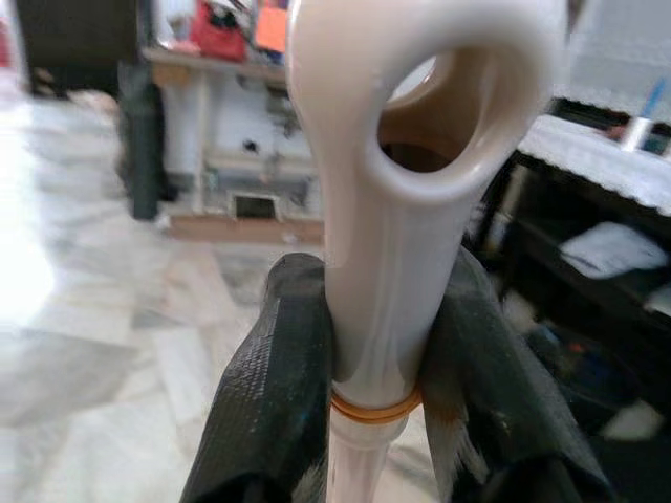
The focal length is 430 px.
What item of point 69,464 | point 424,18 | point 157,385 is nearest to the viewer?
point 424,18

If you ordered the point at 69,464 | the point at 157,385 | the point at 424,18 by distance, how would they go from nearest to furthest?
1. the point at 424,18
2. the point at 69,464
3. the point at 157,385

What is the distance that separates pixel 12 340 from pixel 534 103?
1.42m

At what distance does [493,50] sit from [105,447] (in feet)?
3.70

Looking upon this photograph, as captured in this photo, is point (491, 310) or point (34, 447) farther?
point (34, 447)

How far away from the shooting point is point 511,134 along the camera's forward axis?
63 mm

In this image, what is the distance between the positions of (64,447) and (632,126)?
68.38 inches

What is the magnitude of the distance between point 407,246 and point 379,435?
0.06 m

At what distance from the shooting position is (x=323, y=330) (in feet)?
0.23

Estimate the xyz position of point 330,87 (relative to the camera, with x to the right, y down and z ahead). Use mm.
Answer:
(-1, -25, 64)

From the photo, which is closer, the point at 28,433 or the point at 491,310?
the point at 491,310

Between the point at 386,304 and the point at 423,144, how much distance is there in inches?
1.03

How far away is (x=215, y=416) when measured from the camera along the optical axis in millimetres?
61

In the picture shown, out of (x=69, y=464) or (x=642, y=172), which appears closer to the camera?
(x=69, y=464)

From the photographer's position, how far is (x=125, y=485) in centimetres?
88.3

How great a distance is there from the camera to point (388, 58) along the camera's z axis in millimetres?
60

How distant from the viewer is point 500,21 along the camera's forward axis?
59 millimetres

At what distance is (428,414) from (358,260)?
3.5 cm

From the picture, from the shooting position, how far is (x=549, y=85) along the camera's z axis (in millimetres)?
67

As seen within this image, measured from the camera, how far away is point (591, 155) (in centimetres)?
131.6

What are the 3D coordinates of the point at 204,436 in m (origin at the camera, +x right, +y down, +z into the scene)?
(-0.019, 0.026, 0.060)

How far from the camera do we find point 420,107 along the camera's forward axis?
0.220 feet

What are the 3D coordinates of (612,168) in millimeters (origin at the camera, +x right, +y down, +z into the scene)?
(803, -245, 1257)
